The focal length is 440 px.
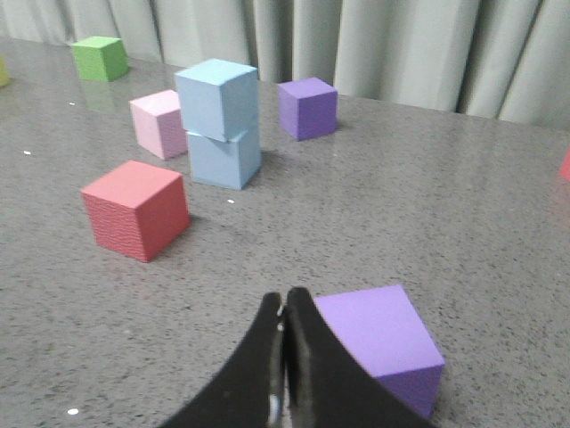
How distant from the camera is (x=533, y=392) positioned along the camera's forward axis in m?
0.285

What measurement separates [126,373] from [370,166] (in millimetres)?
348

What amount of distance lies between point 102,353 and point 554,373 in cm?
31.1

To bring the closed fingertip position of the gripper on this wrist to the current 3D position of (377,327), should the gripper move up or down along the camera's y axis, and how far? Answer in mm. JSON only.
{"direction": "down", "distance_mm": 40}

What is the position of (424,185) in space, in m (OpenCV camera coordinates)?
(0.159, -0.021, 0.492)

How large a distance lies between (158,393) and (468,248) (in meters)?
0.287

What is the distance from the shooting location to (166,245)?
410mm

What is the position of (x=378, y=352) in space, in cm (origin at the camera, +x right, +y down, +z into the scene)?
(5.3, 8.1, 24.0)

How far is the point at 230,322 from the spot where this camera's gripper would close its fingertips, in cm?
23.0

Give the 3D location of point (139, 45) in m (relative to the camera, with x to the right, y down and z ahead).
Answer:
(-0.279, -0.308, 0.865)

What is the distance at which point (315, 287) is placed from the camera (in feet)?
1.193

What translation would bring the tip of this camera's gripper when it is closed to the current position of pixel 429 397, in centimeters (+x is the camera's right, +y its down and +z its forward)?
(8.0, 7.7, 13.3)

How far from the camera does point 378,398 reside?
0.067 meters

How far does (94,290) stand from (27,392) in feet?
0.305

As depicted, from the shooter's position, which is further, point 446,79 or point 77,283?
point 446,79

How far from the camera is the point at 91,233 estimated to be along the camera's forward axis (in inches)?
16.86

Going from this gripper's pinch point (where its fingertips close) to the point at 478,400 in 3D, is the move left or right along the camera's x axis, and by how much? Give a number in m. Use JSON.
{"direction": "right", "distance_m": 0.122}

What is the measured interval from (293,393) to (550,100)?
0.655 metres

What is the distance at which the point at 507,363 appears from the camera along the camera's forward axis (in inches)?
11.94

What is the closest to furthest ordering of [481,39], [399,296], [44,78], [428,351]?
[428,351], [399,296], [481,39], [44,78]

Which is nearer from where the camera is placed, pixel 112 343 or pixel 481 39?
pixel 112 343

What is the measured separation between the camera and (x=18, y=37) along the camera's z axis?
40.76 inches

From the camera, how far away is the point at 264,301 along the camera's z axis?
0.346 feet

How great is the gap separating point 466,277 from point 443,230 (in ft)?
0.209

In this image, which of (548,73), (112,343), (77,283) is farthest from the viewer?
(548,73)

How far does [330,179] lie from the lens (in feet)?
1.650
